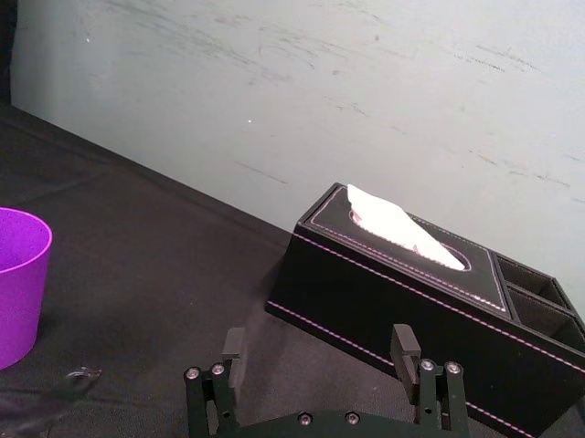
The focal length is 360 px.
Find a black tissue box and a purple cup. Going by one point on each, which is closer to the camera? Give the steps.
Black tissue box: pixel (410, 275), depth ≈ 26.6 cm
Purple cup: pixel (16, 283), depth ≈ 17.9 cm
Comparison: 17.9 < 26.6
Answer: purple cup
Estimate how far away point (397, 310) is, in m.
0.278
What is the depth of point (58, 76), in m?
0.802
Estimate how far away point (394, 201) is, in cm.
66.1
